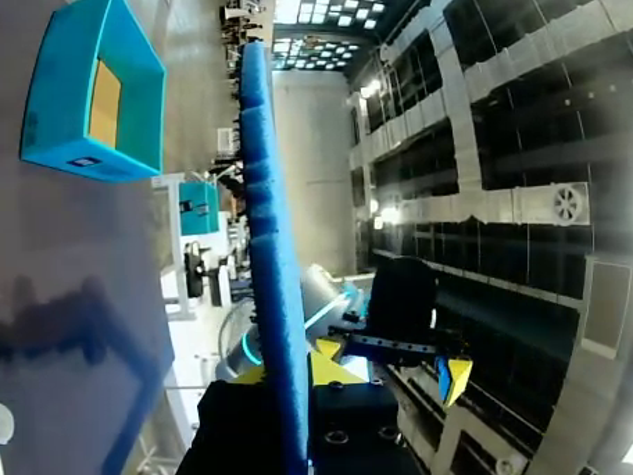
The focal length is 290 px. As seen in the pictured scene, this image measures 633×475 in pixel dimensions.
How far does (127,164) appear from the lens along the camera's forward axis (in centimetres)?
46.7

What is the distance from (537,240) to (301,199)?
625.5cm

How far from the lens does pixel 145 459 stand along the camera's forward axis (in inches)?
59.49

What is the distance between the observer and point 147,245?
2.762 ft

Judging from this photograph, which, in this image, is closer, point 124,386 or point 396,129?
point 124,386

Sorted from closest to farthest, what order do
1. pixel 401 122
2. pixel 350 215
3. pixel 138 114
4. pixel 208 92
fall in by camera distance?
pixel 138 114 < pixel 208 92 < pixel 401 122 < pixel 350 215

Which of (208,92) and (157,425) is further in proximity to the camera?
(208,92)

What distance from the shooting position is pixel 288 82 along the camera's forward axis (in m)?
8.303

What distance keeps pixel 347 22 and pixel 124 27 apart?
9.804 metres

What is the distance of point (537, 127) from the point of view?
379.1 centimetres

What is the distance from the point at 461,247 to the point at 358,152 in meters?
4.441

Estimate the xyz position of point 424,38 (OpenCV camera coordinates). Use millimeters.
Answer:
(2838, -5125, 5935)

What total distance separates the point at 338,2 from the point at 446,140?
203.54 inches

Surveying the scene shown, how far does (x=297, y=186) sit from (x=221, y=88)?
11.914ft

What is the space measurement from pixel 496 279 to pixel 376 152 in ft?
17.035

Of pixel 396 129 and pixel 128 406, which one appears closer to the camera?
pixel 128 406

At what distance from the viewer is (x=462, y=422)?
5028 millimetres

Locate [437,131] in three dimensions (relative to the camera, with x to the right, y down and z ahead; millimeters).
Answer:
(2927, -2535, 6292)

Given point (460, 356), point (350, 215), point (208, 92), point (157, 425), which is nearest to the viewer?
point (460, 356)

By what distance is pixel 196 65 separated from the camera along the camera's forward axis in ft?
15.265

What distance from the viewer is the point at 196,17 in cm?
415.5

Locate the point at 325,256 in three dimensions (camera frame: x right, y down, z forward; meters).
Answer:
(0.267, 0.552, 8.645)

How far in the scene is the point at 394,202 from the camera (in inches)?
318.73
